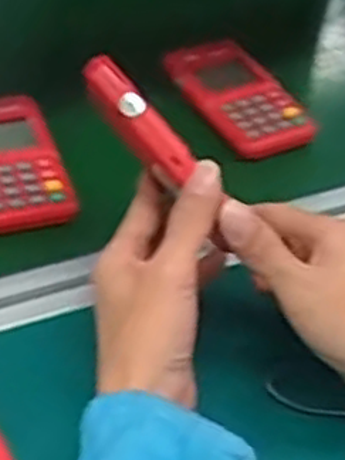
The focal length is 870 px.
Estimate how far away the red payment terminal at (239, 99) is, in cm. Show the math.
Edge pixels: (187, 47), (288, 151)
Physical size ≈ 11.5 cm
Size in the image = √((288 - 187)² + (151 - 47)²) = 145 px
Distance from the camera = focal length · physical size / size in the image = 870 · 11.5 / 145 = 69.0 cm
